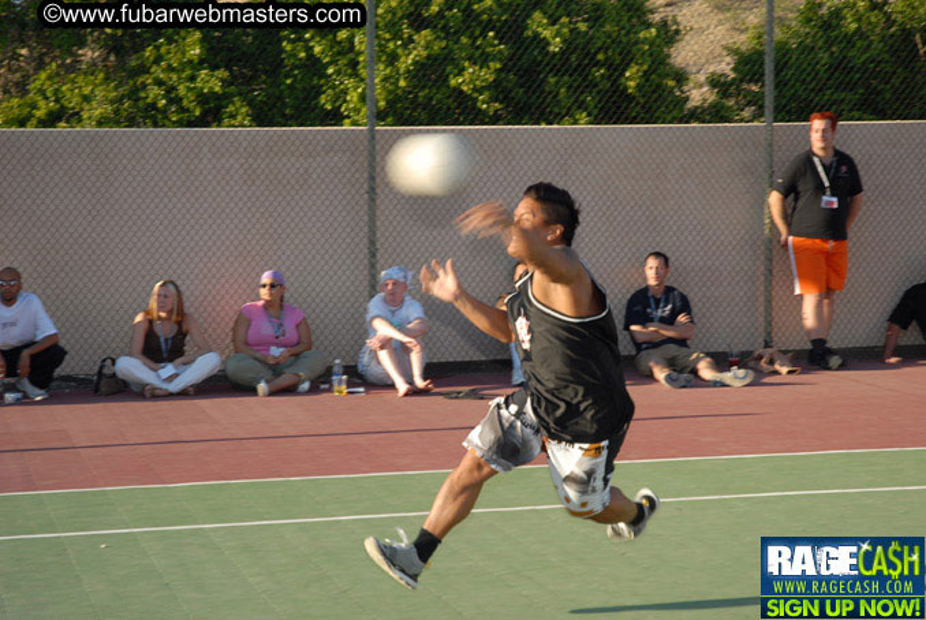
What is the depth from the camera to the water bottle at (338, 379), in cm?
1251.6
